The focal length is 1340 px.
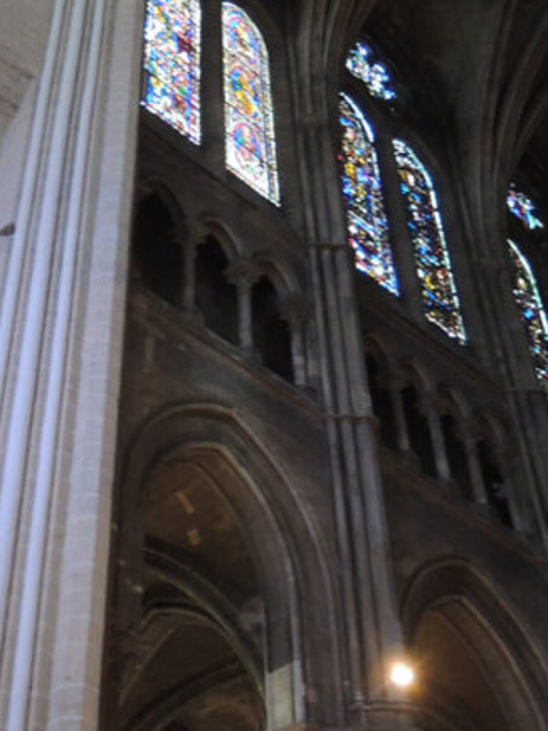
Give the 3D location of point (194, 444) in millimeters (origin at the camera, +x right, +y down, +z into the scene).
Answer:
(-570, 557, 9532)

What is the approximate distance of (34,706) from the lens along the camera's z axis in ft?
20.1

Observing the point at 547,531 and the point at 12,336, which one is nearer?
the point at 12,336

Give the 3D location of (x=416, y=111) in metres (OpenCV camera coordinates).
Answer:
(1.72, -3.09, 16.35)

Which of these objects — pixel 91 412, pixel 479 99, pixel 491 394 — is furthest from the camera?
pixel 479 99

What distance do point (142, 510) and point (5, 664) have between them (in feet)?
7.80

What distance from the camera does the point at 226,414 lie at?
9.77m

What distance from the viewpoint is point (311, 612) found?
9379 mm

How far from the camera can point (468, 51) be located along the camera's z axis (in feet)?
55.4

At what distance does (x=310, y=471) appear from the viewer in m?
10.2

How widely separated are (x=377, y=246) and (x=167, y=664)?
15.3ft

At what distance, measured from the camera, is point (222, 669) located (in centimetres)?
1323

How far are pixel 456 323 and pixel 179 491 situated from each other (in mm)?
5079

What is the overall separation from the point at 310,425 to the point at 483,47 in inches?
310

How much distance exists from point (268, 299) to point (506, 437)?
10.2 ft

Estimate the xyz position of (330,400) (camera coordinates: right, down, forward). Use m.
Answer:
(0.44, 0.28, 10.82)

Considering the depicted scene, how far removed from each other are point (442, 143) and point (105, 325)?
9436mm

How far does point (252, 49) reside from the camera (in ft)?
45.8

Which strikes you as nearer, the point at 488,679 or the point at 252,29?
the point at 488,679

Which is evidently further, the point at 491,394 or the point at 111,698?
the point at 491,394

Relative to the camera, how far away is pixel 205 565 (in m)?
10.7

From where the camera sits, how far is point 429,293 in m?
14.0

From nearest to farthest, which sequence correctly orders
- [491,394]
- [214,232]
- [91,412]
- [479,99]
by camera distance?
[91,412], [214,232], [491,394], [479,99]
